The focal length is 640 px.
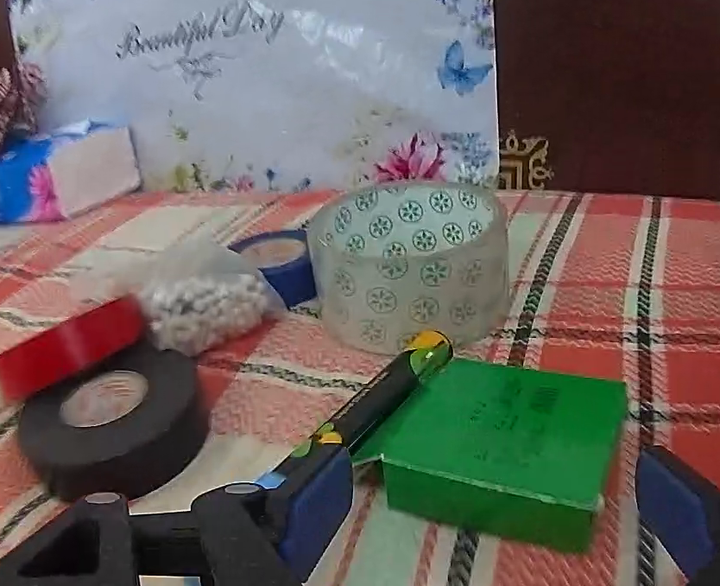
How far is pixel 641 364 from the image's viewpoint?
23.1 centimetres

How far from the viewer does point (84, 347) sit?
234 millimetres

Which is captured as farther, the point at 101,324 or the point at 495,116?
the point at 495,116

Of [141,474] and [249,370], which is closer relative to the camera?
[141,474]

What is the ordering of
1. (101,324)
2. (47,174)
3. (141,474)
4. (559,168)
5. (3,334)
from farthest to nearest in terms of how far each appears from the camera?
(47,174)
(559,168)
(3,334)
(101,324)
(141,474)

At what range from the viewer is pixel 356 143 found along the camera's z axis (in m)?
0.47

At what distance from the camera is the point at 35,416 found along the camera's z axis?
0.726ft

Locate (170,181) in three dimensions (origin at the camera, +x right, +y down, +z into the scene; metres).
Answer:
(-0.172, -0.098, 0.551)

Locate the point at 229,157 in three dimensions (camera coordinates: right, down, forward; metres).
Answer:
(-0.111, -0.110, 0.516)

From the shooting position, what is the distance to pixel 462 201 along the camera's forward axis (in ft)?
1.00

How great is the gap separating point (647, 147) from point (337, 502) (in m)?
0.36

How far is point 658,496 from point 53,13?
63.4 cm

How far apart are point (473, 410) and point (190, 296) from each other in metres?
0.14

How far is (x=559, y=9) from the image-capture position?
1.225ft

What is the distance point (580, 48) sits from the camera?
1.242 feet

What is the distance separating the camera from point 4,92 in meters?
0.53

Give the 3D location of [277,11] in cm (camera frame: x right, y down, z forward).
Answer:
(-6.9, -20.8, 44.8)

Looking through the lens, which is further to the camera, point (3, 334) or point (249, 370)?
point (3, 334)

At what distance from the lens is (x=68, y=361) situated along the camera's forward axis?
230mm

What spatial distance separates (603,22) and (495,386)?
284 mm

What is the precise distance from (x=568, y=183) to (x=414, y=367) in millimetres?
245

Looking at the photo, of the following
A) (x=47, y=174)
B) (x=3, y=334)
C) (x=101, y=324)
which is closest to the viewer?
(x=101, y=324)
